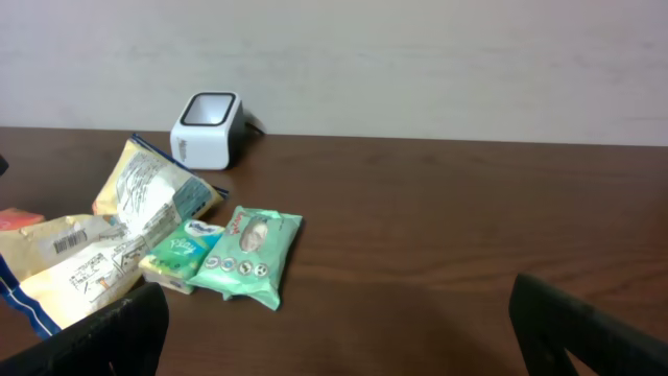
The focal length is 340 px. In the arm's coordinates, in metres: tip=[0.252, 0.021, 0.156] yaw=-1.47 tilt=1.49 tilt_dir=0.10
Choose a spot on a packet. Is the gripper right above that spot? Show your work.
Packet: pixel (244, 262)
Going straight down, the gripper lands: below the picture
Gap right in the picture ≈ -0.080 m
Gap up in the picture ≈ 0.164 m
Picture right, in the arm's axes = (cos(yaw), sin(yaw)) = (cos(-1.47), sin(-1.47)) = (0.101, -0.995)
Picture up, in the arm's axes = (-sin(yaw), cos(yaw)) = (0.995, 0.101)
Move = gap right * picture right + gap up * picture up = -0.080 * (0.101, -0.995) + 0.164 * (0.995, 0.101) = (0.155, 0.096) m
Target = tip + move = (0.252, 0.021) + (0.155, 0.096) = (0.407, 0.117) m
Distance to move = sqrt(0.155^2 + 0.096^2) = 0.182 m
Lined up (within 0.02 m)? 0.182 >= 0.02, so no
